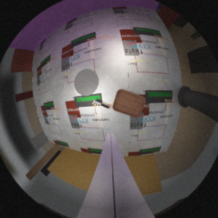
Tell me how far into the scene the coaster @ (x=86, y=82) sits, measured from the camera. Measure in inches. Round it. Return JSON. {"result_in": 10}
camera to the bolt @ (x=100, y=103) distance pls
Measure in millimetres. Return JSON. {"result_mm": 255}
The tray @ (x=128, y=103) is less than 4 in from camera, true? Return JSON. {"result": false}
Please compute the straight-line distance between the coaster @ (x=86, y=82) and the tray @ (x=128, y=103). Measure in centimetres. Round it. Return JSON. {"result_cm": 17}
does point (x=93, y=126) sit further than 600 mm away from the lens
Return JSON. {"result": false}
